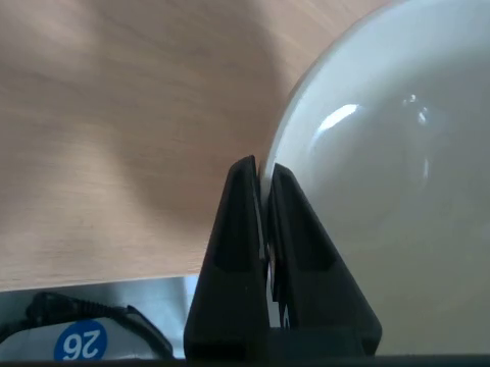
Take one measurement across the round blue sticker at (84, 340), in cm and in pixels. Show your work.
True size ≈ 8.2 cm
Endpoints: (57, 340), (106, 340)
Size in pixels = 106 - 57 = 49 px
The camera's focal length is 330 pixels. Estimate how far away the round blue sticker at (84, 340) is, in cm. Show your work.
Depth = focal length · true size / size in pixels = 330 · 8.2 / 49 = 55.2 cm
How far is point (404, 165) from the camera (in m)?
0.154
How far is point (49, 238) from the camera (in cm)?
10.9
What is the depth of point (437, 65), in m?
0.130
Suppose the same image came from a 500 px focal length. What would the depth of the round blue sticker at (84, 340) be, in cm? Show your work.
Depth = focal length · true size / size in pixels = 500 · 8.2 / 49 = 83.7 cm
